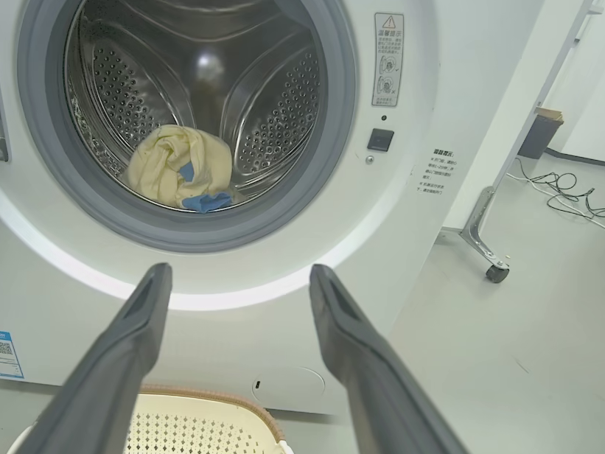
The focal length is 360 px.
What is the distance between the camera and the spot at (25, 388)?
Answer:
Somewhere near 48.8 centimeters.
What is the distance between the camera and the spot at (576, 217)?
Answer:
Somewhere near 194.9 centimeters.
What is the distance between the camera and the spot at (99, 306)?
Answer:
Somewhere near 40.9 centimeters.
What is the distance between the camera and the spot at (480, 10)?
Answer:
Somewhere near 30.8 centimeters.
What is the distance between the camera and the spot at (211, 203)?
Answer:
Somewhere near 46.2 centimeters.
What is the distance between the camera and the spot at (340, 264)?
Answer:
Somewhere near 41.7 centimeters.
